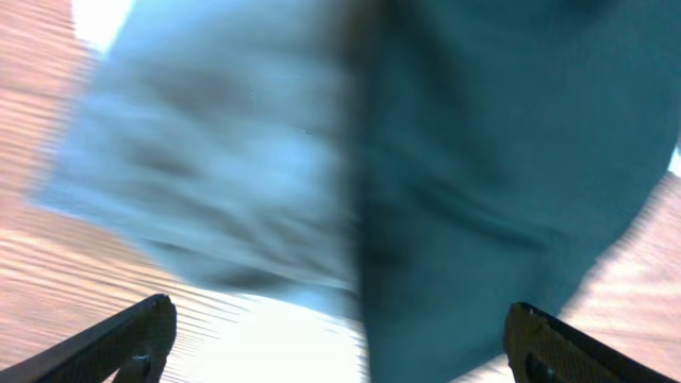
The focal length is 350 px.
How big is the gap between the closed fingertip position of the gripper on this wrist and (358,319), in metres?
0.20

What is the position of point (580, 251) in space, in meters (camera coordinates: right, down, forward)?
(0.191, 0.047, 0.274)

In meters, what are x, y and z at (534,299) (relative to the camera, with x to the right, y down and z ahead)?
(0.155, 0.086, 0.276)

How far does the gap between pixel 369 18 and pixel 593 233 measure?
0.24 metres

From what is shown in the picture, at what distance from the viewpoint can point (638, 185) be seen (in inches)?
10.53

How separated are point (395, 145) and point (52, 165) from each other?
254 mm

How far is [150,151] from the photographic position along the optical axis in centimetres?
24.9

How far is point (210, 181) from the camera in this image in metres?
0.25

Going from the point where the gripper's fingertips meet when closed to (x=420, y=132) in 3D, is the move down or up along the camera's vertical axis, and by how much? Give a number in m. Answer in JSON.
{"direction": "up", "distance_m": 0.075}

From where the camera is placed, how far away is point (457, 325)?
0.27 metres

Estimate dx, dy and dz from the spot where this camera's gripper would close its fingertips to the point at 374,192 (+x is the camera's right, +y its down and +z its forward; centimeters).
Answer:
(2.5, -3.4, 15.8)

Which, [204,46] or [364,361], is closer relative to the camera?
[204,46]

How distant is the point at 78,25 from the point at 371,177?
0.23 meters

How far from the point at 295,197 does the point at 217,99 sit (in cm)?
8.7

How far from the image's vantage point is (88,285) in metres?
0.27

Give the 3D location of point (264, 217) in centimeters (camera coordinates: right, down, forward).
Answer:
(-5.8, 1.9, 26.1)

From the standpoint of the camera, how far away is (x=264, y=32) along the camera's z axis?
0.22m

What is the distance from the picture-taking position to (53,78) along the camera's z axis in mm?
246

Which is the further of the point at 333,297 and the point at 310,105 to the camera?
the point at 333,297

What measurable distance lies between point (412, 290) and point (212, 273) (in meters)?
0.16

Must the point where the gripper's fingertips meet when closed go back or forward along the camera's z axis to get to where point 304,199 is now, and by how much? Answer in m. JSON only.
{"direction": "forward", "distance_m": 0.163}

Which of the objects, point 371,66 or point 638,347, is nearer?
point 371,66

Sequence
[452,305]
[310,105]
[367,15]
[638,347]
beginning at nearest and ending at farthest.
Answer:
1. [367,15]
2. [310,105]
3. [452,305]
4. [638,347]

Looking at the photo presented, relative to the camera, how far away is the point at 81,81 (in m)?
0.24

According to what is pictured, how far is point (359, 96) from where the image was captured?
0.770 feet

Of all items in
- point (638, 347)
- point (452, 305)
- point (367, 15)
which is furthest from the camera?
point (638, 347)

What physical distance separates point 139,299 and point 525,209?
1.006 ft
